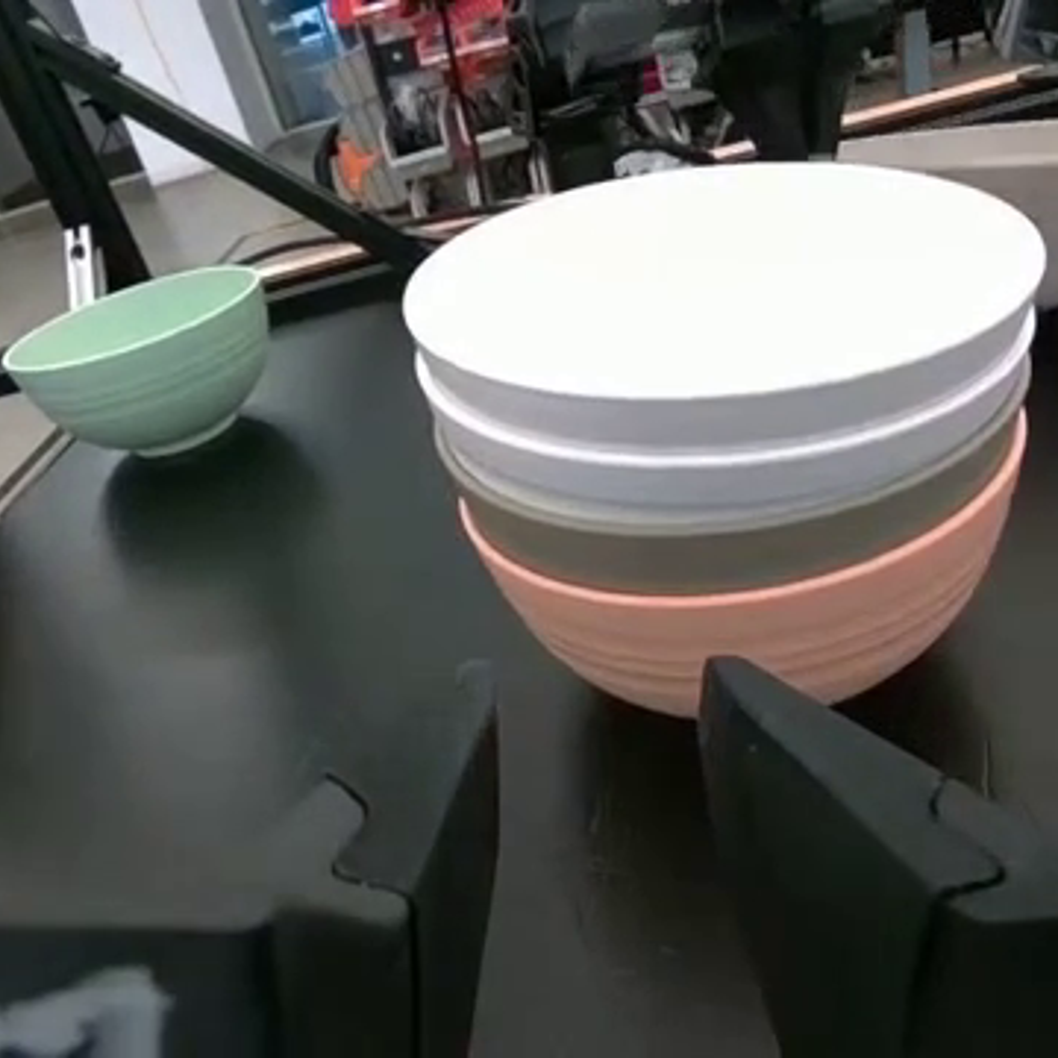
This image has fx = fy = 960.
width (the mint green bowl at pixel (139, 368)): 5.0 in
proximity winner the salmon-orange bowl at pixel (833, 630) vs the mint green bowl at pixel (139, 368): The salmon-orange bowl
